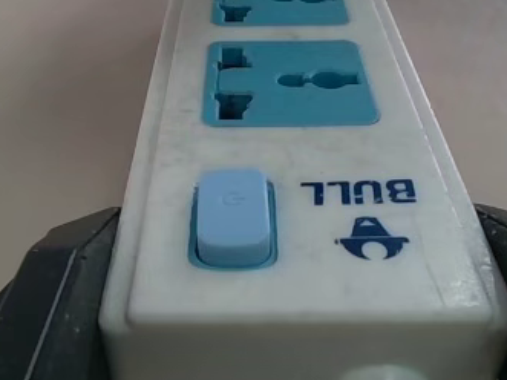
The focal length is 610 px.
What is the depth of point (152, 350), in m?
0.081
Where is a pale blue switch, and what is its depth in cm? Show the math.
Location: (232, 224)
Endpoints: (196, 218), (270, 218)
Span in the image = 270 - 196 = 74 px
True span ≈ 1.0 cm
Distance from the camera = focal length · true span / span in the image = 610 · 1.0 / 74 = 8.2 cm
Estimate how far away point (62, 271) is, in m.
0.074
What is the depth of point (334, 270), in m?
0.083
